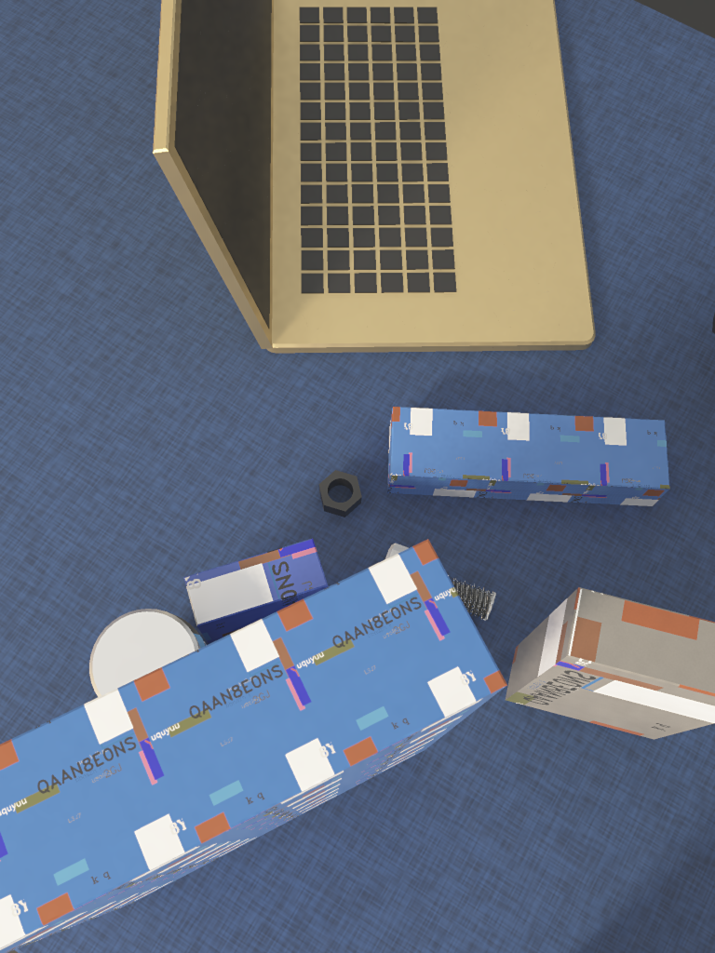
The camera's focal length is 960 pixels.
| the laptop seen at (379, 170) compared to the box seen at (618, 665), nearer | the box |
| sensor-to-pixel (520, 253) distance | 70.2 centimeters |
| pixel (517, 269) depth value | 69.8 centimeters |
